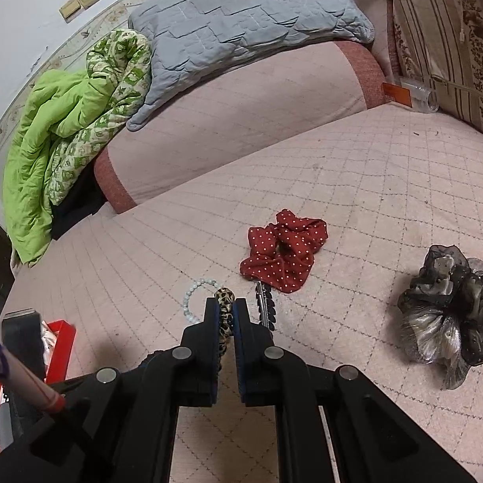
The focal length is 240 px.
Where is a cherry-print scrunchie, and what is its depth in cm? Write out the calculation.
Position in the image: (284, 248)
Endpoints: (268, 284), (295, 215)
Size in pixels = √((295 - 268)² + (284 - 215)²) = 74 px
Actual size ≈ 7.6 cm
Distance = focal length · actual size / size in pixels = 240 · 7.6 / 74 = 24.6 cm
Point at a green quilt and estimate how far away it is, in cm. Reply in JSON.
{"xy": [71, 114], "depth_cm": 50.0}
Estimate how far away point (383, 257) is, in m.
0.195
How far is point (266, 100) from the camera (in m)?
0.445
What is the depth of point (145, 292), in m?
0.318
